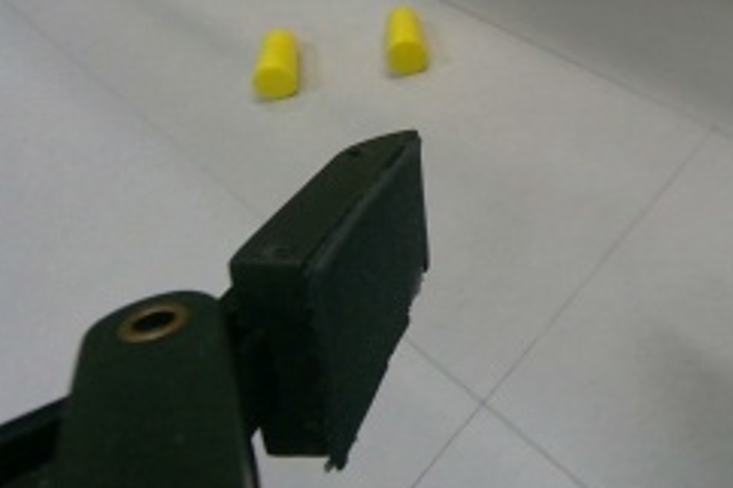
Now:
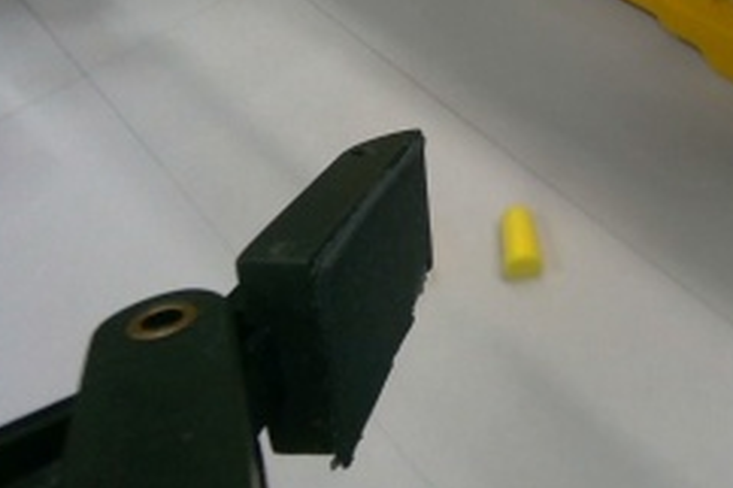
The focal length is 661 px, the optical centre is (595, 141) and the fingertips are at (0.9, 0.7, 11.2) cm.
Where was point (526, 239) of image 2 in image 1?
[409, 31]
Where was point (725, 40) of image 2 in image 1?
out of view
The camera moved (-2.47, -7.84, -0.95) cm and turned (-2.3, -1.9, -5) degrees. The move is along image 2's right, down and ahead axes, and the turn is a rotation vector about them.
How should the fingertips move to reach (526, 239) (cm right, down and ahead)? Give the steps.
Match in image 1: (409, 31)
Lens distortion: small
Without the rotation = (409, 31) rotated by (2.3, 1.9, 5) degrees = (442, -10)
Disparity in y = -10 - 239 = -249 px
Pixels from centre = -10 - 141 = -151 px
Depth = (focal length · move down - pixels from centre · move ahead) / disparity = (661 · (-7.84) - (-151) · (-0.95)) / (-249) = (-5182.24 - 143.45) / (-249) = -5325.69 / (-249) = 21.4 cm
Right of the camera = (x - centre x) · depth / focal length = (526 - 595) · 21.4 / 661 = -2.2 cm
Down from the camera = (y - centre y) · depth / focal length = (239 - 141) · 21.4 / 661 = 3.2 cm
From the fingertips = (right, down, depth) - fingertips = (-2.2, 3.2, 21.4) - (0.9, 0.7, 11.2) = (-3.1, 2.5, 10.2) cm
Between the fingers? no
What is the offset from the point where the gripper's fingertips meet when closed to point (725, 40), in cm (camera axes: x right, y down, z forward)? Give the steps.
Match in image 1: out of view, so can't triangulate
Depth by eye ≈ 25.0 cm
Right of the camera = (x - centre x) · depth / focal length = (725 - 595) · 25.0 / 661 = 4.9 cm
Down from the camera = (y - centre y) · depth / focal length = (40 - 141) · 25.0 / 661 = -3.8 cm
From the fingertips = (right, down, depth) - fingertips = (4.9, -3.8, 25.0) - (0.9, 0.7, 11.2) = (4.0, -4.5, 13.8) cm
Between the fingers? no
